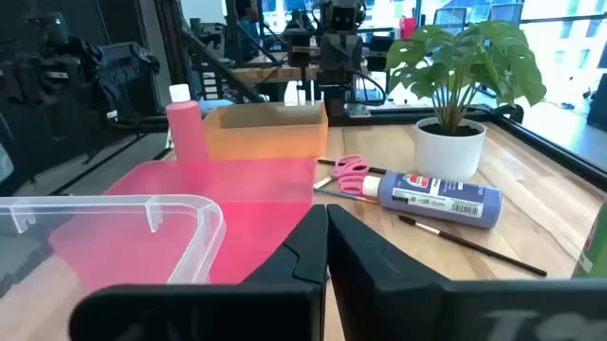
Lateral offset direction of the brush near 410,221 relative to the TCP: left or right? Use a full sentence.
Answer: In the photo, the brush near 410,221 is found to the right of the gripper.
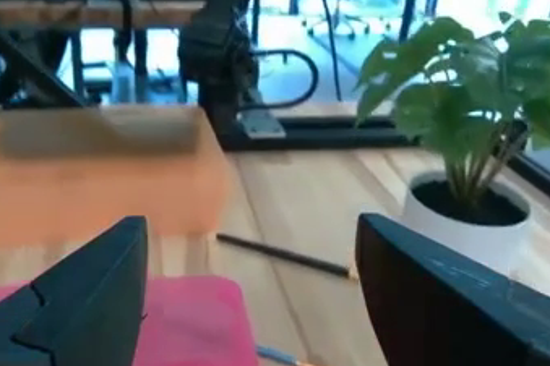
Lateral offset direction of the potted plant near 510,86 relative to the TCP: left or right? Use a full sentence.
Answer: In the photo, the potted plant near 510,86 is found to the right of the gripper.
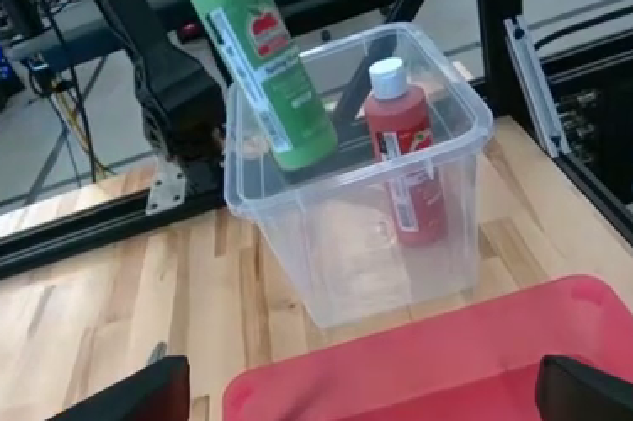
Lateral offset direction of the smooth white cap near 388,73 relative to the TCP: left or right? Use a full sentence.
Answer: In the photo, the smooth white cap near 388,73 is found to the right of the gripper.
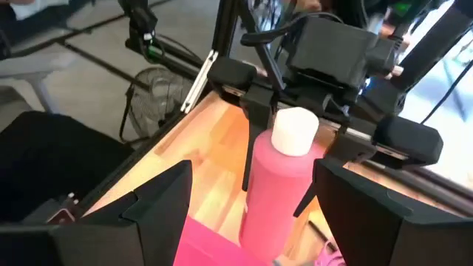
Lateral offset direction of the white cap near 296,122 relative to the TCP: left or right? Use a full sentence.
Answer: In the photo, the white cap near 296,122 is found to the right of the gripper.
